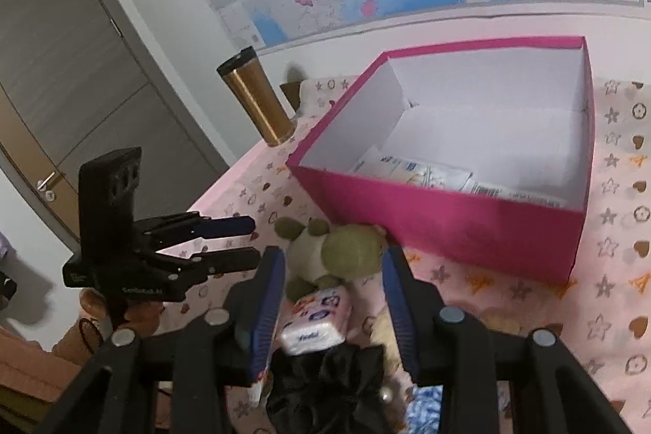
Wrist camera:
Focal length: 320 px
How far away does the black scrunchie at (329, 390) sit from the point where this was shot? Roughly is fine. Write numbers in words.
Twenty centimetres.
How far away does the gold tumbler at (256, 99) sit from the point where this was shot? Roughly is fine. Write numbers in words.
Fifty-eight centimetres.
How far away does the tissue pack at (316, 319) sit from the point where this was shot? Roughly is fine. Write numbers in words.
Twenty-four centimetres.
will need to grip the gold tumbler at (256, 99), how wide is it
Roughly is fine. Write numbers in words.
Seven centimetres.
